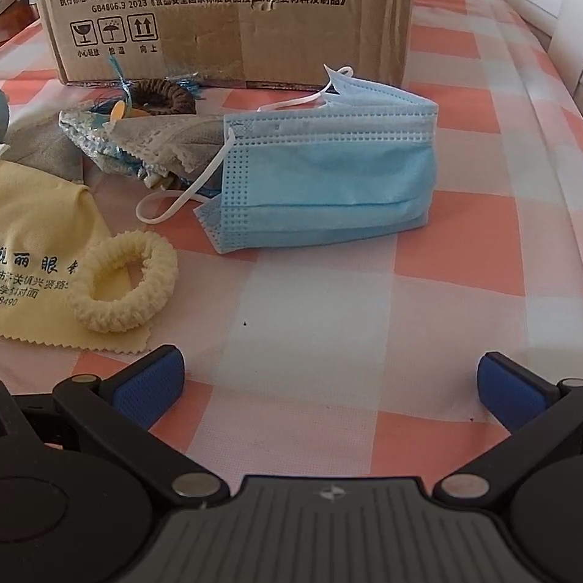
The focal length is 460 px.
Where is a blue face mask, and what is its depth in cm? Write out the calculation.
Location: (345, 169)
Endpoints: (224, 165), (433, 147)
Size in the image = √((433 − 224)² + (165 − 147)²) = 210 px
Real size ≈ 8.2 cm
Distance = focal length × real size ÷ size in the image = 460 × 8.2 ÷ 210 = 18.0 cm
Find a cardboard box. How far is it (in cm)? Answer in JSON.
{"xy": [260, 6], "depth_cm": 23.4}
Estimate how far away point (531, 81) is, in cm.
30.3
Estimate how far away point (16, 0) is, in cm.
66.5
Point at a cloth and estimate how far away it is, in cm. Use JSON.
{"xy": [12, 243], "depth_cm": 16.9}
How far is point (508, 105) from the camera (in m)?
0.275
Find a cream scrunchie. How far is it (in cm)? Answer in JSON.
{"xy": [128, 312], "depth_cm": 15.4}
